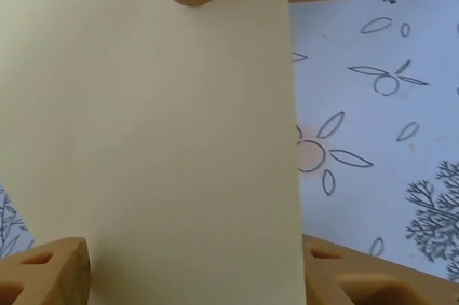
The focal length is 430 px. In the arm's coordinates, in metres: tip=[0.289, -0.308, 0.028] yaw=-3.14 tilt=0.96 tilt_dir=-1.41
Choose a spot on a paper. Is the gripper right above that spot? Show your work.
Paper: pixel (129, 113)
Spot straight below the gripper: (180, 256)
Offset right in the image ≈ -0.006 m
Offset up in the image ≈ 0.026 m
Image right, in the arm's axes = (cos(yaw), sin(yaw)) = (cos(-3.14), sin(-3.14)) = (-1.000, -0.002)
Image up, in the arm's axes = (-sin(yaw), cos(yaw)) = (0.002, -1.000)
Move = offset right × image right + offset up × image up = -0.006 × (-1.000, -0.002) + 0.026 × (0.002, -1.000) = (0.006, -0.026) m
New position = tip + move = (0.289, -0.308) + (0.006, -0.026) = (0.295, -0.334) m
Distance to move = √(0.006² + (-0.026)²) = 0.027 m
Lined up (within 0.02 m)? 0.027 ≥ 0.02, so no
